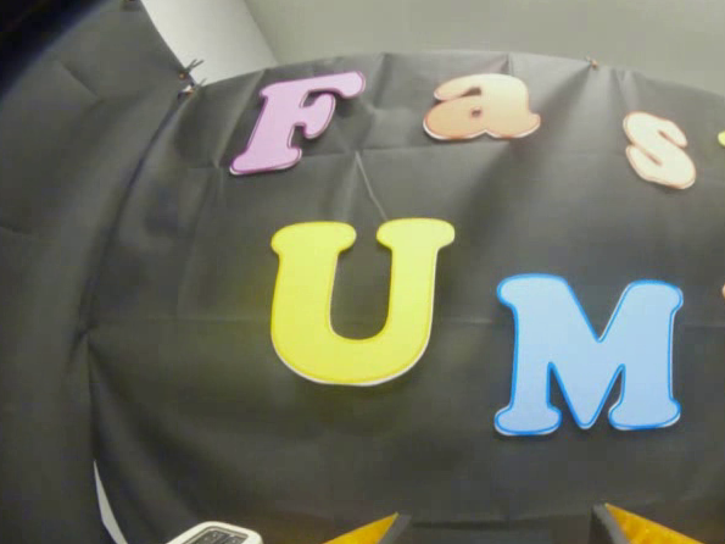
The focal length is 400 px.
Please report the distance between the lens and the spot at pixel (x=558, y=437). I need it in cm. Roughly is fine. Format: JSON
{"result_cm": 54}
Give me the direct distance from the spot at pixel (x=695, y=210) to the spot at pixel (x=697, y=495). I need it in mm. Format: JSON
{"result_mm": 689}
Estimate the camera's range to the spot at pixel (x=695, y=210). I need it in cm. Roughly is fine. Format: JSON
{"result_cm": 58}
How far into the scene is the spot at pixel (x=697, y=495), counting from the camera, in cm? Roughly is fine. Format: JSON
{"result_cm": 41}
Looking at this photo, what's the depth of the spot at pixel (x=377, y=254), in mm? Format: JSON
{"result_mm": 714}
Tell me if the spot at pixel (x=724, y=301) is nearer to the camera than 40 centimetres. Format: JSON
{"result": false}
